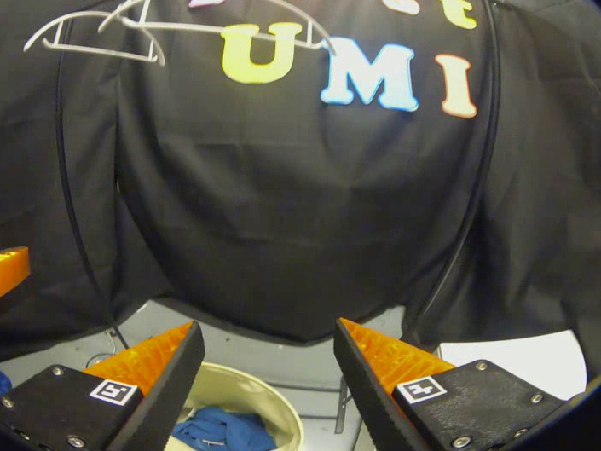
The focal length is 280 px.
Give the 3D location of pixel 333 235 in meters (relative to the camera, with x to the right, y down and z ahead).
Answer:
(0.131, 0.047, 1.066)

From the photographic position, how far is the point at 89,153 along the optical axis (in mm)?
818

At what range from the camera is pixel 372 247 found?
3.658ft

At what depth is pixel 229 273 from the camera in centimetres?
114.3

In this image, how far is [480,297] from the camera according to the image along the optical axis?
38.87 inches

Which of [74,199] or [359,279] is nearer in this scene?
[74,199]

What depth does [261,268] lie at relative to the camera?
112.3 cm

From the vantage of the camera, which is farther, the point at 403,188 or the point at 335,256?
the point at 335,256

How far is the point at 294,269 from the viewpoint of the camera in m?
1.126

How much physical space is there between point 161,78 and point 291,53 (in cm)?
54.5

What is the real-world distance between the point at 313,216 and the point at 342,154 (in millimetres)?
284

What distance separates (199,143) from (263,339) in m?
1.060

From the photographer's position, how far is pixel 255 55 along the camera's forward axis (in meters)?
0.843

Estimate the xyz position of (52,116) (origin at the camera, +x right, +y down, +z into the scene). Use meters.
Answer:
(-0.924, -0.448, 0.620)

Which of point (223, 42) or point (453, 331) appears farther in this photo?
point (453, 331)

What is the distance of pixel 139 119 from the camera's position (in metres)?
0.914

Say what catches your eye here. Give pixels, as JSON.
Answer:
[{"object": "hamper", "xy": [275, 410]}]

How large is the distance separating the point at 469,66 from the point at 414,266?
1075 millimetres
